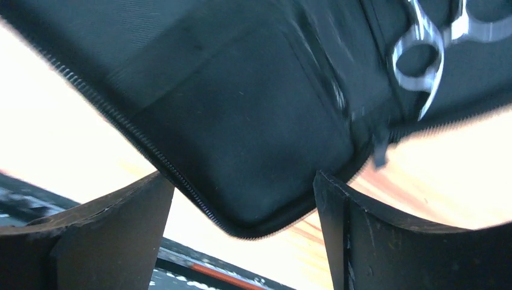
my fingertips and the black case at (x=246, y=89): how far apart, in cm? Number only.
5
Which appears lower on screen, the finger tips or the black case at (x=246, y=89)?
the finger tips
